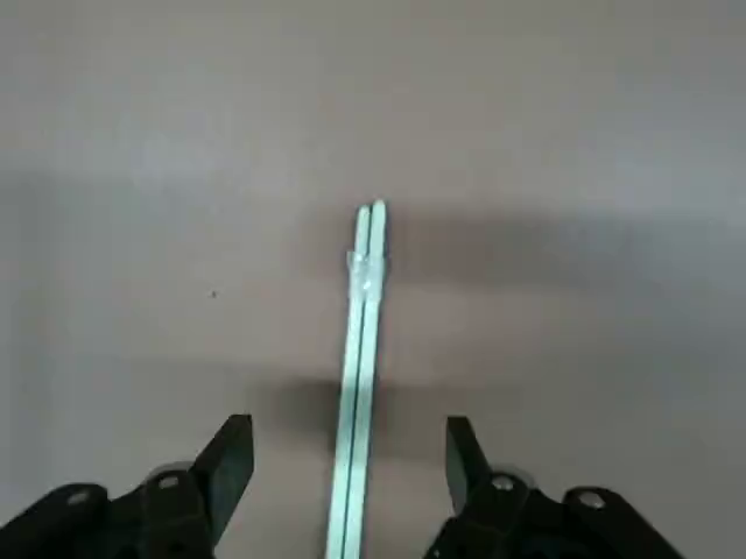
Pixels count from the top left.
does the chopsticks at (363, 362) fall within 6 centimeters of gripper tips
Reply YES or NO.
YES
